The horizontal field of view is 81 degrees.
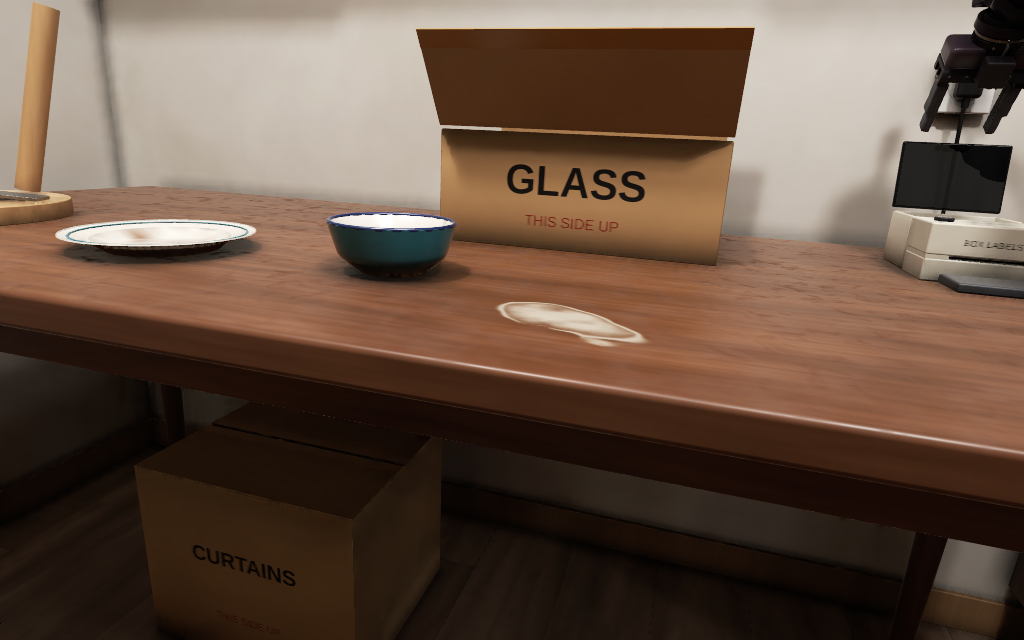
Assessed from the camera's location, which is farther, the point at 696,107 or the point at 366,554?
the point at 366,554

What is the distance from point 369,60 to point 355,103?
9.5 cm

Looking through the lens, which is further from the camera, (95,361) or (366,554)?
(366,554)

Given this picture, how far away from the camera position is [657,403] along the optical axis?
1.198 feet

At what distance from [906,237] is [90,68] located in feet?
5.773

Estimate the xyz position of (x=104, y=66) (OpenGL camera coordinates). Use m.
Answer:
(-1.011, 0.629, -1.479)

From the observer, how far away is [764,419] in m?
0.349

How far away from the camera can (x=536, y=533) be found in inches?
56.74

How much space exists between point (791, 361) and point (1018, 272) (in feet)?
1.717

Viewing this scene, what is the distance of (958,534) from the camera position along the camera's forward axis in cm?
40.9

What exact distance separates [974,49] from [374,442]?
110.6 centimetres

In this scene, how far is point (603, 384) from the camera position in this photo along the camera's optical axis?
0.376 meters

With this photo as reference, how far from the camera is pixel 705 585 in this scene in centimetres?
129.6

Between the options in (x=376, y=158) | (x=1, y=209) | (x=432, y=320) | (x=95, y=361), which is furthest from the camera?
(x=376, y=158)

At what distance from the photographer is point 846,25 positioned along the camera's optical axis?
39.95 inches

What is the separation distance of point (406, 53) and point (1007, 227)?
1.075 metres

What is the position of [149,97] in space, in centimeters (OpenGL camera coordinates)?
(-89.3, 54.8, -146.9)

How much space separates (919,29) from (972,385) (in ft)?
2.831

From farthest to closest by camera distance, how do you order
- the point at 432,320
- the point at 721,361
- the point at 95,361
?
the point at 95,361
the point at 432,320
the point at 721,361

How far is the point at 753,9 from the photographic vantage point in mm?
1048

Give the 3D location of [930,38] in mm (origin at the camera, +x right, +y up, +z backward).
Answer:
(692, 465, -985)

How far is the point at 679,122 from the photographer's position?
74.9 cm

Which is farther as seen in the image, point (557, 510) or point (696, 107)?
point (557, 510)
